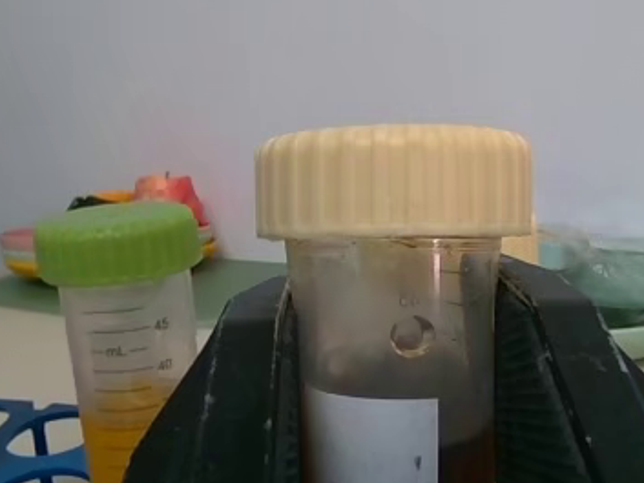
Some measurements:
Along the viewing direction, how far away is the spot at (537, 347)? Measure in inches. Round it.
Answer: About 3 in
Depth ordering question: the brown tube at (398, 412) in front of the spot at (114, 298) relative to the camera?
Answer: Yes
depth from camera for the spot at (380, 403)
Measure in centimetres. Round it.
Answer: About 8 cm
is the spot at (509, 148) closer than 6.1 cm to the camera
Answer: No
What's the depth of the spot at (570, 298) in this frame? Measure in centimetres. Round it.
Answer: About 8 cm
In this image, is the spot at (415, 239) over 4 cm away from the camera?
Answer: Yes
